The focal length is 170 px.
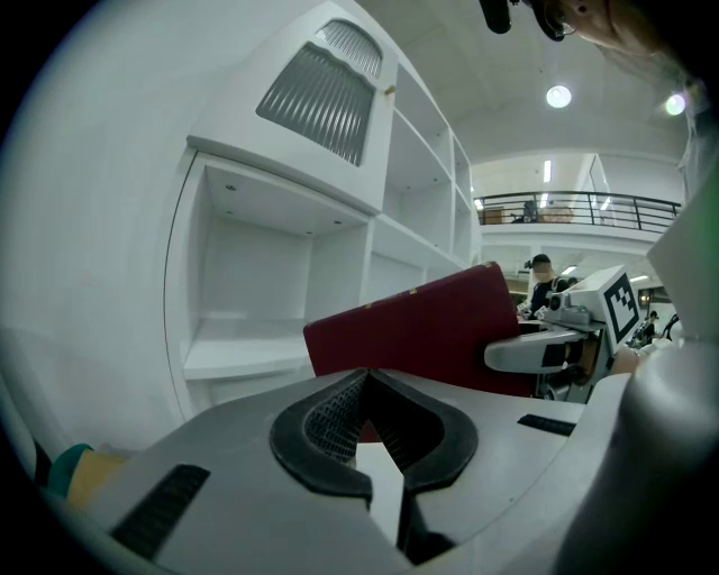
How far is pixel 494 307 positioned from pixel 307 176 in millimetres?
259

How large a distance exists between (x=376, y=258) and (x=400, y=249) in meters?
0.139

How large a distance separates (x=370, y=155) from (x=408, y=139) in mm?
278

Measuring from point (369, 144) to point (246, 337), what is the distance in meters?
0.411

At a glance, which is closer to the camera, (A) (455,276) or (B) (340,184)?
(A) (455,276)

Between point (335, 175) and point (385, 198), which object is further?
point (385, 198)

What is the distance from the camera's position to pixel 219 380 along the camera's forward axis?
31.8cm

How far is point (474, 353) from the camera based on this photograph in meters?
0.131

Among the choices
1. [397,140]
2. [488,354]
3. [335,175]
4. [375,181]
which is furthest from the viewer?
[397,140]

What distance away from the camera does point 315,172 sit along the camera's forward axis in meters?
0.197

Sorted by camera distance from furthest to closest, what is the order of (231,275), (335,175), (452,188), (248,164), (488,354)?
(452,188)
(231,275)
(335,175)
(248,164)
(488,354)

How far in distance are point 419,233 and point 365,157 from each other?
45.7 centimetres

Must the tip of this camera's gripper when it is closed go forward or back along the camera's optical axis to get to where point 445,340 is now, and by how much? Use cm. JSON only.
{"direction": "forward", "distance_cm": 2.9}

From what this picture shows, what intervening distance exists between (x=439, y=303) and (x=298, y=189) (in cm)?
22.2

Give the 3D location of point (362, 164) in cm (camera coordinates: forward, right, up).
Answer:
(24.8, -0.2, 20.6)

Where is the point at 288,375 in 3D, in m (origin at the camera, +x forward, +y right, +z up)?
(0.445, -0.222, -0.262)

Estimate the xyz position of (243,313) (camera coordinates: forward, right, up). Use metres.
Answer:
(0.352, -0.286, -0.064)

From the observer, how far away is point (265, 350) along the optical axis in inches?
9.32

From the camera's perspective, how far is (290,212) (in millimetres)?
275

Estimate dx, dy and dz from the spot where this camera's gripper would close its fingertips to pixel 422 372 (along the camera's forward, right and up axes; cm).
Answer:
(3.4, 4.7, -2.6)

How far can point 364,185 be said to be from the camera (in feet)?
0.836

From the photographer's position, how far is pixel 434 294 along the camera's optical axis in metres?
0.143

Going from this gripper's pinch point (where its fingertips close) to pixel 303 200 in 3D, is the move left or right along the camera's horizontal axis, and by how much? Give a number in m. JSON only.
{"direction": "left", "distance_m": 0.095}

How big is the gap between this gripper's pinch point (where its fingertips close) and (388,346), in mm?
46

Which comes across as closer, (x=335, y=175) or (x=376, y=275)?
(x=335, y=175)

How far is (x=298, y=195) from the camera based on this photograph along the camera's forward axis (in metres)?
0.211

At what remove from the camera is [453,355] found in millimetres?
137
